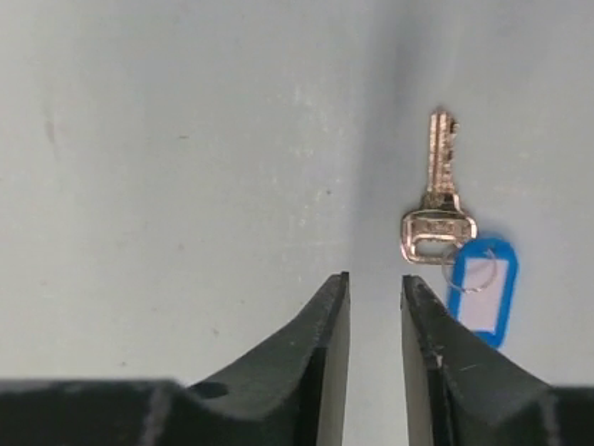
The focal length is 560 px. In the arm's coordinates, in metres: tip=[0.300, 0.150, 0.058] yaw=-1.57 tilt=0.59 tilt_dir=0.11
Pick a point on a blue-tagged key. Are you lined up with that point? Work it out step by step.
Blue-tagged key: at (485, 268)
Where the gripper would land: (386, 230)
Offset right in the image: about 0.035 m
Offset up in the image: about -0.013 m
Image right, in the arm's axes = (cos(yaw), sin(yaw)) = (cos(-1.57), sin(-1.57)) = (0.001, -1.000)
Image up, in the arm's axes = (-sin(yaw), cos(yaw)) = (1.000, 0.001)
Move = offset right * image right + offset up * image up = 0.035 * (0.001, -1.000) + (-0.013) * (1.000, 0.001) = (-0.013, -0.035) m
Target = tip + move = (0.300, 0.150) + (-0.013, -0.035) = (0.287, 0.115) m
Length of the move = sqrt((-0.013)^2 + (-0.035)^2) = 0.037 m
Lined up (within 0.02 m)? 0.037 >= 0.02, so no
